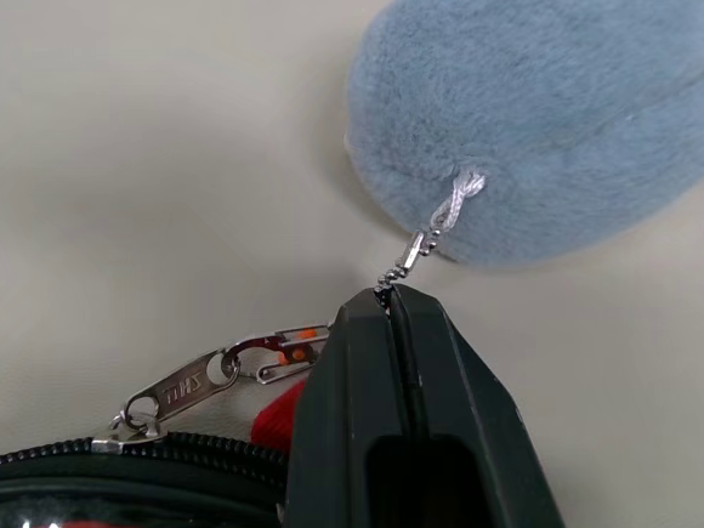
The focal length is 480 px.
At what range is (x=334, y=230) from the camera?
0.12 m

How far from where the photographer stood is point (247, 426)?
3.85 inches

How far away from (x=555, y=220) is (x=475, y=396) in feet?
0.16

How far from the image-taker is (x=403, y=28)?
0.301ft

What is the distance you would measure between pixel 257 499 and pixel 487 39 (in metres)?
0.09

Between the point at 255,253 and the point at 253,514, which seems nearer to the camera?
the point at 253,514

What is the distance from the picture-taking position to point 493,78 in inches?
3.51

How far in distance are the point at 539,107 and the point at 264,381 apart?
0.08 metres

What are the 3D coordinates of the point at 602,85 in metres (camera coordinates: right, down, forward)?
(0.046, -0.033, 0.089)

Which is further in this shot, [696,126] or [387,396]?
[696,126]

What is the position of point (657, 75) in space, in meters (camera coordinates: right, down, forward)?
(0.056, -0.035, 0.089)

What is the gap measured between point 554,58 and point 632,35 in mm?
15

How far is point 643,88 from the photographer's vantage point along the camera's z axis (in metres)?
0.09

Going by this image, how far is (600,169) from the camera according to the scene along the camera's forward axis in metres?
0.09

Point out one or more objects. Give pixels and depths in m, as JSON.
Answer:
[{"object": "grey-blue plush charm", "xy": [550, 104], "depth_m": 0.090}]

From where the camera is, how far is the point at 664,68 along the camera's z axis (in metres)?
0.09

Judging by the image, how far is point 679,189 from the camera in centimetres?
9.8
